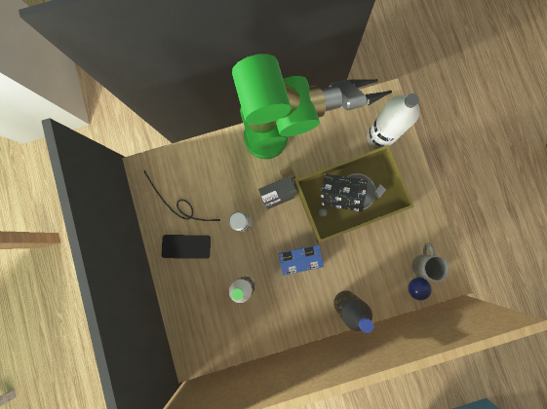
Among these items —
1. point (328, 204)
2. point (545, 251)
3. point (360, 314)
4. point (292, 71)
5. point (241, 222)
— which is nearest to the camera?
point (360, 314)

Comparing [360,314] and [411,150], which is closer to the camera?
[360,314]

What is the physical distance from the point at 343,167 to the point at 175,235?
565mm

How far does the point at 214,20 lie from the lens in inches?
42.53

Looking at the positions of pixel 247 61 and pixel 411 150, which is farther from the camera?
pixel 411 150

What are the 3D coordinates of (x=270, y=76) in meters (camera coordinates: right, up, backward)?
(-0.006, 0.269, -0.763)

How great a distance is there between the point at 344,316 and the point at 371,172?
0.47 meters

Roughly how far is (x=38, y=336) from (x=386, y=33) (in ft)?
8.61

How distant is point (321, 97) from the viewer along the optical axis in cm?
89.3

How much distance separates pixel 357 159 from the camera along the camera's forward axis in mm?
1079

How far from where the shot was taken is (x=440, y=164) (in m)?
2.05

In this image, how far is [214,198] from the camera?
1.16 m

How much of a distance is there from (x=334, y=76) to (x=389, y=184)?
2.624ft

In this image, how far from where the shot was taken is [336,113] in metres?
1.17

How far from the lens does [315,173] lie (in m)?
1.08

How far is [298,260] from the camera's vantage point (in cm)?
105.9

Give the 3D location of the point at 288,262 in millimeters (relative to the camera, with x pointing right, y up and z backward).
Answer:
(43, -168, -1060)
